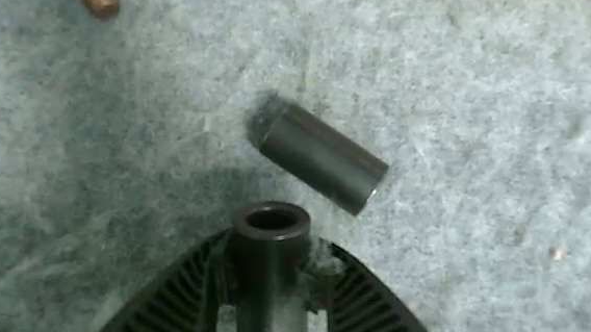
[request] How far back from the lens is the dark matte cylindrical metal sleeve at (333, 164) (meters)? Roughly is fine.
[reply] 0.12 m
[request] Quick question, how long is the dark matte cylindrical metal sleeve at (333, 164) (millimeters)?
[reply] 33 mm
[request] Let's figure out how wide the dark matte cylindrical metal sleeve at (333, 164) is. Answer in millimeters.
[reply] 16 mm
